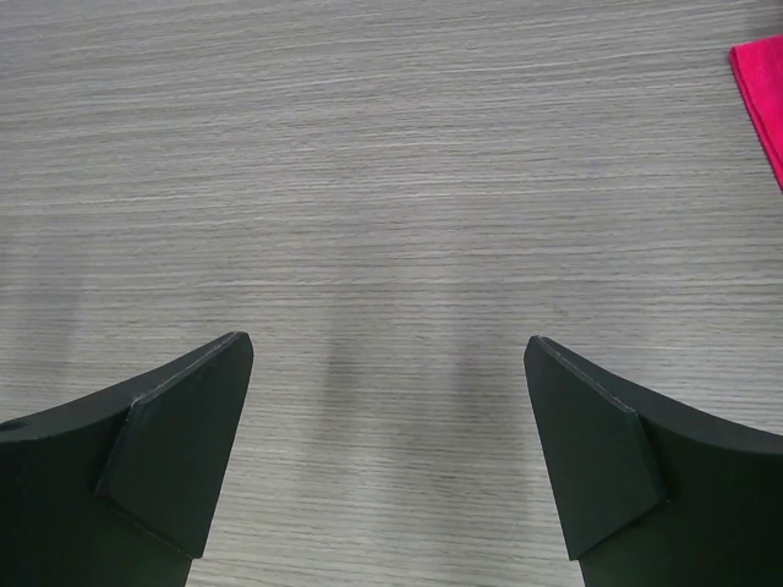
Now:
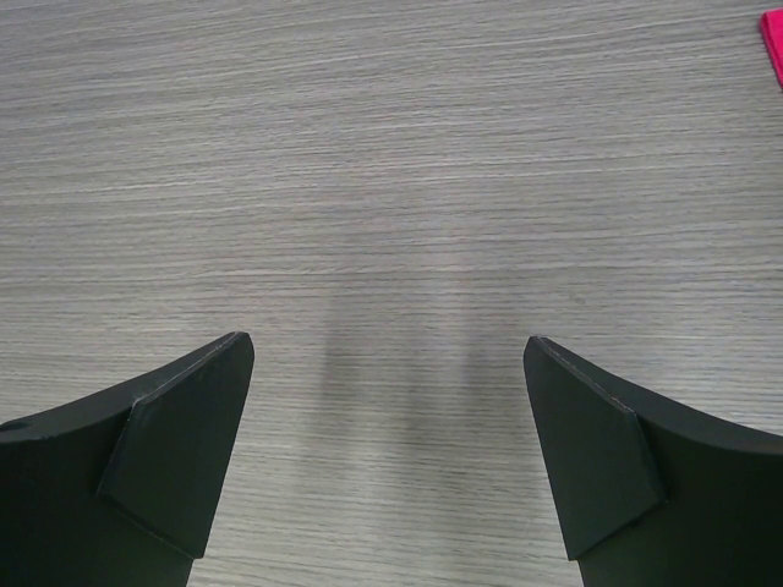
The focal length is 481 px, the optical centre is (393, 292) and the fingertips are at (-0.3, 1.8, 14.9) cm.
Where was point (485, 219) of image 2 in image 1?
[474, 234]
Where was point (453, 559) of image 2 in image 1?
[441, 560]
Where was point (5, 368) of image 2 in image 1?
[4, 374]
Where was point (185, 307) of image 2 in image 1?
[184, 316]
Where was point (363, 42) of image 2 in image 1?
[360, 64]
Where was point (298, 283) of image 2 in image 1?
[294, 293]
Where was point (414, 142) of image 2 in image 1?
[407, 160]
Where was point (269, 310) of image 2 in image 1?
[266, 319]
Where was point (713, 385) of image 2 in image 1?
[688, 393]
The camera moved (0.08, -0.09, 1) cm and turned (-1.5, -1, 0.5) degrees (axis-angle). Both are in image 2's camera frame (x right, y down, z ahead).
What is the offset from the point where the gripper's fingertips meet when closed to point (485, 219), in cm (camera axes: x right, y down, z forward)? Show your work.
Same point in image 1: (474, 234)
Lens distortion: small
Corrected for the turn = (474, 234) rotated by (1.5, 1, -0.5) degrees = (482, 220)
Disparity in x = 482 - 485 = -3 px, too small to triangulate
Depth by eye ≈ 22.4 cm
Right of the camera = (x - centre x) · depth / focal length = (485 - 393) · 22.4 / 481 = 4.3 cm
Down from the camera = (y - centre y) · depth / focal length = (219 - 292) · 22.4 / 481 = -3.4 cm
Offset = (right, down, depth) - fingertips = (4.3, -3.4, 22.4) - (-0.3, 1.8, 14.9) = (4.6, -5.2, 7.5) cm
If I closed now, would that point be between the fingertips? no
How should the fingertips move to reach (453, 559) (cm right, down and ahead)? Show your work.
Same point in image 1: (441, 560)
Lens distortion: small
Corrected for the turn = (441, 560) rotated by (1.5, 1, -0.5) degrees = (451, 544)
Disparity in y = 544 - 559 = -15 px
Pixels from centre = 544 - 292 = 252 px
Depth = (focal length · move down - pixels from centre · move ahead) / disparity = (481 · (-0.09) - 252 · 1) / (-15) = (-43.29 - 252) / (-15) = -295.29 / (-15) = 19.7 cm
Right of the camera = (x - centre x) · depth / focal length = (453 - 393) · 19.7 / 481 = 2.5 cm
Down from the camera = (y - centre y) · depth / focal length = (559 - 292) · 19.7 / 481 = 10.9 cm
Offset = (right, down, depth) - fingertips = (2.5, 10.9, 19.7) - (-0.3, 1.8, 14.9) = (2.8, 9.1, 4.8) cm
If I closed now, would that point be between the fingertips? no
